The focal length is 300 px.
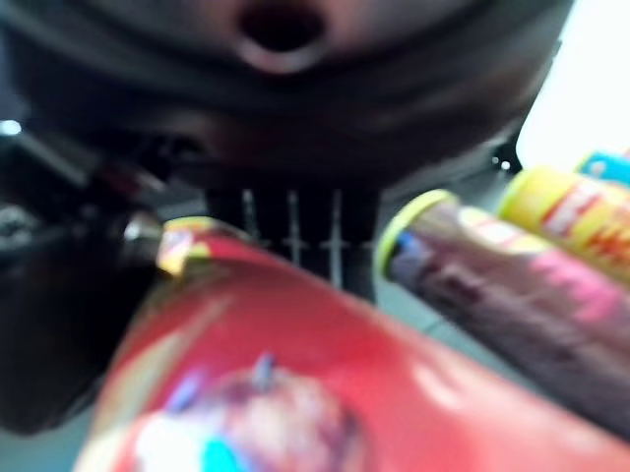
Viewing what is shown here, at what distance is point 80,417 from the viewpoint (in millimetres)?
282

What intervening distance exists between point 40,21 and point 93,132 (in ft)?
0.060

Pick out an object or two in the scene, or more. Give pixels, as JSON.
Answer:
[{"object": "tall red cardboard snack canister", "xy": [295, 373]}]

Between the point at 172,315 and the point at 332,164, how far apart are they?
0.159 feet

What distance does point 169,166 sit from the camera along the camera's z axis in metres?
0.064

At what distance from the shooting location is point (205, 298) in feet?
0.219

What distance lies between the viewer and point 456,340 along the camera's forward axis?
0.348m

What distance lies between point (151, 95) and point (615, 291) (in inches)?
7.77

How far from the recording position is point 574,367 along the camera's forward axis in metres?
0.131

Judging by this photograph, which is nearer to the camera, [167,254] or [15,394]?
[15,394]

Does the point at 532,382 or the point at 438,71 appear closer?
the point at 438,71

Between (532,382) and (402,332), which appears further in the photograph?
(532,382)

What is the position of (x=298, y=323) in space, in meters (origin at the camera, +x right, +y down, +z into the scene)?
(-0.003, 0.016, 0.062)

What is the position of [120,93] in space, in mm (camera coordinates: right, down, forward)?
(-31, -24, 47)

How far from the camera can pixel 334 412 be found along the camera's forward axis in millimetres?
50

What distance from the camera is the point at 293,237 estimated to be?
11.1cm

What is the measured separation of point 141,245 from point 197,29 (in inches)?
1.92

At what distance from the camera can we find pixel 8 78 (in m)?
0.046
